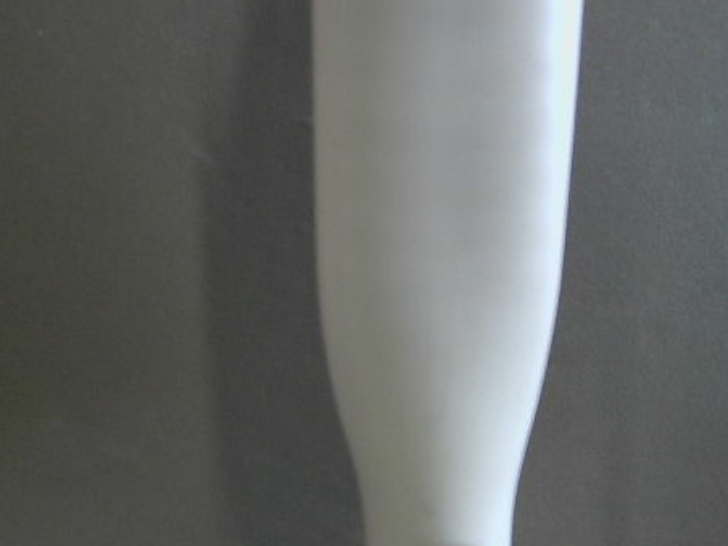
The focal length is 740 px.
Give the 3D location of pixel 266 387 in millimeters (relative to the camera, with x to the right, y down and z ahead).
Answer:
(-26, 31, 201)

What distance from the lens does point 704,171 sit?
20.2 centimetres

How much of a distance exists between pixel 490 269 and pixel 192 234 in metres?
0.103

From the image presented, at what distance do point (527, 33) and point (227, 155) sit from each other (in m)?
0.098

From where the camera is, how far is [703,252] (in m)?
0.203

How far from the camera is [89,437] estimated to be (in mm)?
201

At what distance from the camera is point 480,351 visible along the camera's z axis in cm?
12.2

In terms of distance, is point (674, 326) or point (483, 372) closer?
point (483, 372)

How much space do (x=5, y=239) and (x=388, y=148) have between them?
12.6 centimetres

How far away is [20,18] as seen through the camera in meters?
0.198

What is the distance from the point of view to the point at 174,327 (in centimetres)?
20.1

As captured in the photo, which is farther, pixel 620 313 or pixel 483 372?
pixel 620 313

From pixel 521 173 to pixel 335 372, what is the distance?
4.7cm

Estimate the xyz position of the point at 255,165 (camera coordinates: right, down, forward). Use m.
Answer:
(-0.029, -0.029, 0.200)

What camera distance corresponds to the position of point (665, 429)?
0.204m

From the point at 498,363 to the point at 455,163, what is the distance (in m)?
0.034

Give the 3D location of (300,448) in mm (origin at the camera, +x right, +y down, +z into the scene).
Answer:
(-17, 48, 202)

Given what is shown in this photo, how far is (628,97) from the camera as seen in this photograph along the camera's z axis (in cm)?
20.1

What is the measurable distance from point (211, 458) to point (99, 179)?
0.266ft

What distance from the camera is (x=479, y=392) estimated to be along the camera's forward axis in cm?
12.2

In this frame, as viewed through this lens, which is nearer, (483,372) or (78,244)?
(483,372)
